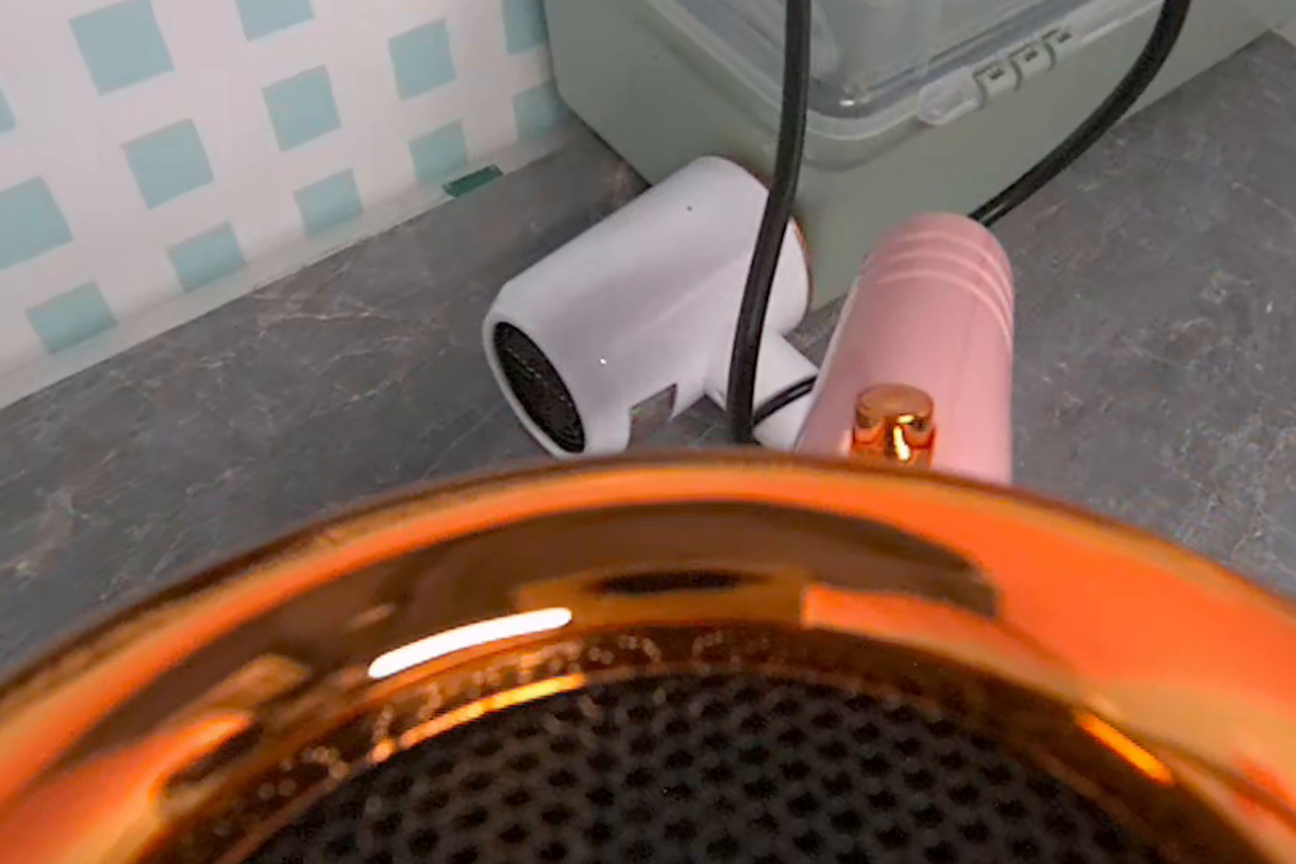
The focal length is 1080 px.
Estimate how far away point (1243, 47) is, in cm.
62.3
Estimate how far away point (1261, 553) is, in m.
0.428
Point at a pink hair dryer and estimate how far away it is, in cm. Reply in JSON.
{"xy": [910, 401], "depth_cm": 17.2}
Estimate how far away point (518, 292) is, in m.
0.384
